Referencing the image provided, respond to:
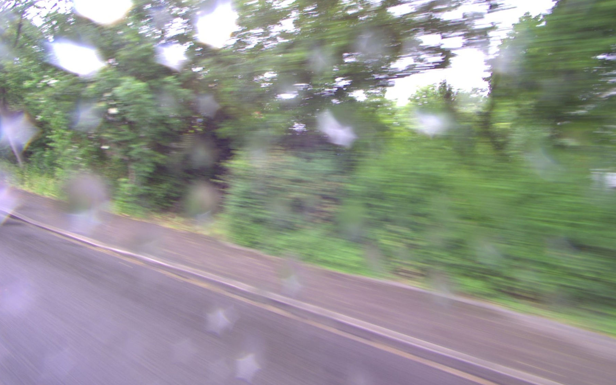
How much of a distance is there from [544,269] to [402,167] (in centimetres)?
258

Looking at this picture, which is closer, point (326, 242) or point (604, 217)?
point (604, 217)

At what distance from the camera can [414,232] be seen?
5.77 metres

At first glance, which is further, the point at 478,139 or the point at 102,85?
the point at 102,85

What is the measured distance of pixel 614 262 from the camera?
4453 millimetres

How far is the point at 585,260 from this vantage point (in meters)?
4.57

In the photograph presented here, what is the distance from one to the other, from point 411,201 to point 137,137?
9.11 metres

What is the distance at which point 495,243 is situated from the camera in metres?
5.28

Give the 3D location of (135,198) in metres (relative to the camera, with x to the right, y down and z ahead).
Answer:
(-5.54, 0.18, 11.01)

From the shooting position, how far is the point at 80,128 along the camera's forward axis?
11607 millimetres

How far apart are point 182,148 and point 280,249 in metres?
7.13

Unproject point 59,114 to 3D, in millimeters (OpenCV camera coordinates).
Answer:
(-8248, -2472, 11440)

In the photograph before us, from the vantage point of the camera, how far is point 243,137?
10.0 m

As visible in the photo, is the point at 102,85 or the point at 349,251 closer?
the point at 349,251

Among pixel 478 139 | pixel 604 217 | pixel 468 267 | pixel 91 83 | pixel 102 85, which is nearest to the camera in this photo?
pixel 604 217

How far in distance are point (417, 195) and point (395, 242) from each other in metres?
0.85

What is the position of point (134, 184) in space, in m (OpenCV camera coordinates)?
(-5.92, -0.24, 11.69)

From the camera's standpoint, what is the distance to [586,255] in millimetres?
4763

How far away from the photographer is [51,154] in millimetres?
15384

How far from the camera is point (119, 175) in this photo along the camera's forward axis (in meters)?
12.8

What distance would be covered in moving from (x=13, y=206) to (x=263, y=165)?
5.16 m

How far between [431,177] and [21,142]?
19355 mm

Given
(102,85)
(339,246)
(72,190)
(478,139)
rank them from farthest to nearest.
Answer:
(72,190), (102,85), (478,139), (339,246)
